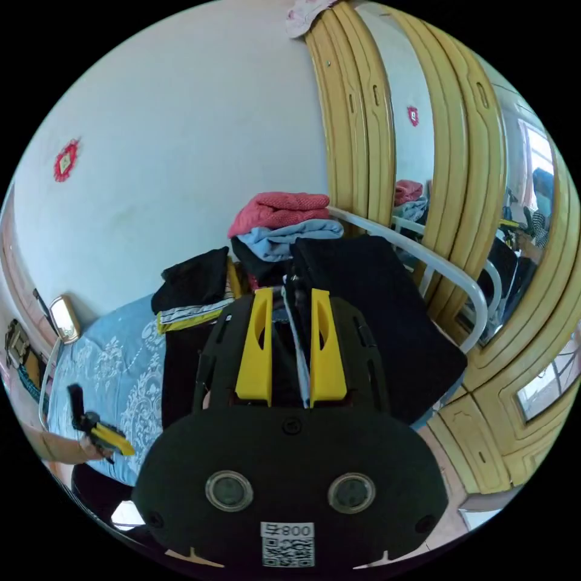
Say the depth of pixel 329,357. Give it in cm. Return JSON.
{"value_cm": 7.4}
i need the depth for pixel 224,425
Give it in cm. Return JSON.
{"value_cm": 4.3}
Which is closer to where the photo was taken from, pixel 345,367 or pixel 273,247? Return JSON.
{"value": "pixel 345,367"}
